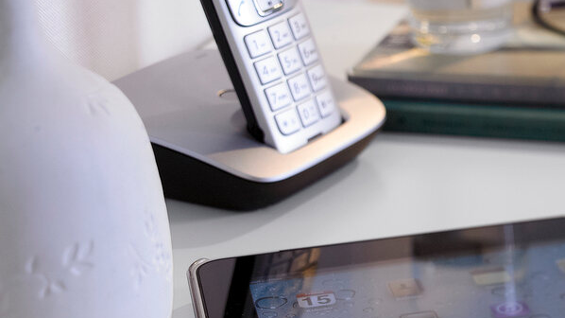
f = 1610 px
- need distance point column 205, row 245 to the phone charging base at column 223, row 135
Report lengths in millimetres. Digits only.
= 50
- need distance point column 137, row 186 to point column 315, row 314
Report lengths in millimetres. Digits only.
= 88
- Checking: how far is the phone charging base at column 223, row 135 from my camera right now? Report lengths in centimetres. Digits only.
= 67.9
